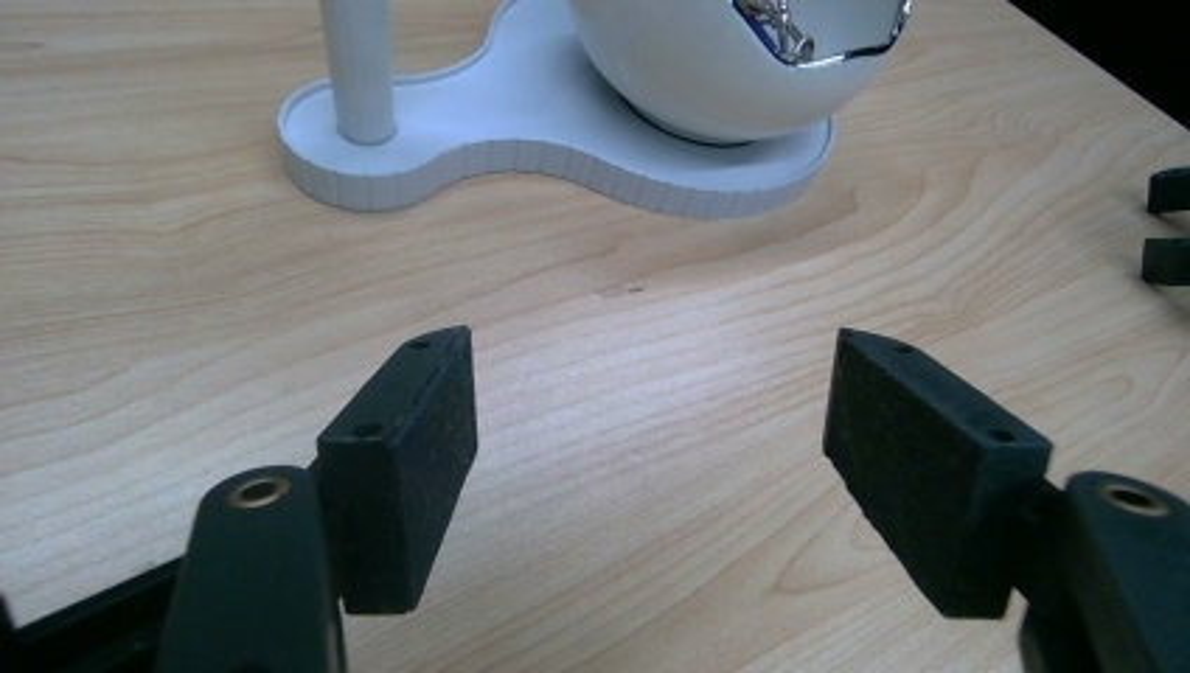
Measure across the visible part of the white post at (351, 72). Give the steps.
Physical span: about 1.9 cm
Edges: (331, 74), (390, 69)
Span in pixels = sqrt((390 - 331)^2 + (74 - 69)^2) = 59 px
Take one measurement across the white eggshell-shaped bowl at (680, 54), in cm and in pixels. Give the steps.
Physical span: about 10.0 cm
Edges: (602, 71), (877, 71)
Span in pixels = 877 - 602 = 275 px
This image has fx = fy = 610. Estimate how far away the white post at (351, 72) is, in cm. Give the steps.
Distance from the camera = focal length * physical span / span in pixels = 610 * 1.9 / 59 = 19.6 cm
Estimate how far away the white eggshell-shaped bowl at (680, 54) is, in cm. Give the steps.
Distance from the camera = focal length * physical span / span in pixels = 610 * 10.0 / 275 = 22.2 cm
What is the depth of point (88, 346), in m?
0.165
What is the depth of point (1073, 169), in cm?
35.2
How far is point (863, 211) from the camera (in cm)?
28.2
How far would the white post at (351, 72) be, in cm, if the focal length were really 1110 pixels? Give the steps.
Distance from the camera = focal length * physical span / span in pixels = 1110 * 1.9 / 59 = 35.7 cm
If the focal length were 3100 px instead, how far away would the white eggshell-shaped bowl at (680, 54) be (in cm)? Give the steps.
Distance from the camera = focal length * physical span / span in pixels = 3100 * 10.0 / 275 = 112.7 cm
